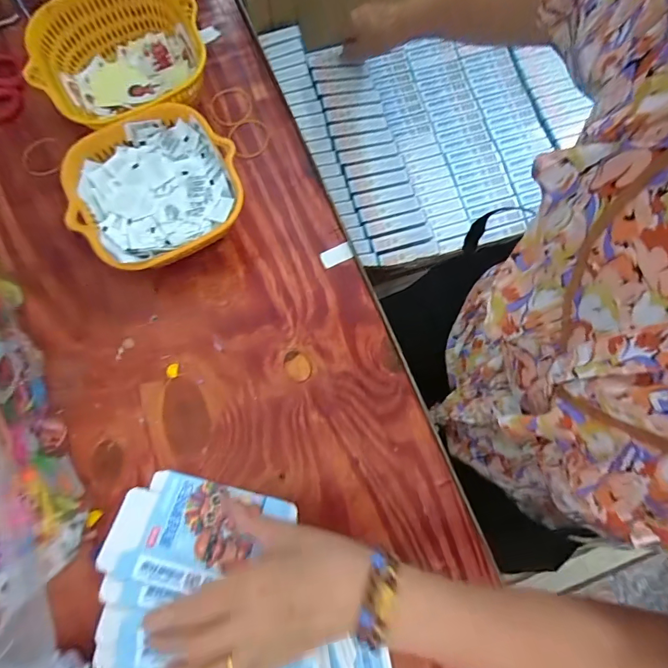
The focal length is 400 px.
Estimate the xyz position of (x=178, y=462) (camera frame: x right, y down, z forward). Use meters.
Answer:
(-0.143, 0.117, 0.363)

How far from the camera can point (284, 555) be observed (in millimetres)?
289

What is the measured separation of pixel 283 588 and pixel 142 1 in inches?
21.62

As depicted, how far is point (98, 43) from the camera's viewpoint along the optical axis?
40.2 cm

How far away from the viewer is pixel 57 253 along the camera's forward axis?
386mm

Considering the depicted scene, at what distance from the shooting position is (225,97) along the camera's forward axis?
422mm

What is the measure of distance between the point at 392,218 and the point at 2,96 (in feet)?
1.574

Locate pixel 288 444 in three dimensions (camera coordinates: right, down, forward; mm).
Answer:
(-43, 101, 369)

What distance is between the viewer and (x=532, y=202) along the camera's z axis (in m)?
0.676

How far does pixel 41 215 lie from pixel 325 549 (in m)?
0.414

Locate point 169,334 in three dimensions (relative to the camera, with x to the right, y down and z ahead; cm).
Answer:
(-16.0, 0.0, 38.3)

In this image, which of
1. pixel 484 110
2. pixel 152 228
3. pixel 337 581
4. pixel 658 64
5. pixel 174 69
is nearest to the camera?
pixel 658 64

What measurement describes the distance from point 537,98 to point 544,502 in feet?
2.217

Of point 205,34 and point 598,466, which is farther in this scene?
point 205,34

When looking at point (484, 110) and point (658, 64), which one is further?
point (484, 110)

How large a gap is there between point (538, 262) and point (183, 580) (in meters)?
0.359

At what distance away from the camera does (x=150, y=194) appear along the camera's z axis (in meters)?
0.357

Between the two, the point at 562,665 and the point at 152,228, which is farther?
the point at 152,228

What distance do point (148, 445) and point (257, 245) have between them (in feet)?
0.709

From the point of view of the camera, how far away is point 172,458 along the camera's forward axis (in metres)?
0.363

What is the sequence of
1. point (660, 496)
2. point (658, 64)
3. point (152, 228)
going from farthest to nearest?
point (152, 228) → point (660, 496) → point (658, 64)

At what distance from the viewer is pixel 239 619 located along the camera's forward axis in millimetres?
270

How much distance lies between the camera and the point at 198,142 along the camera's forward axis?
361 millimetres
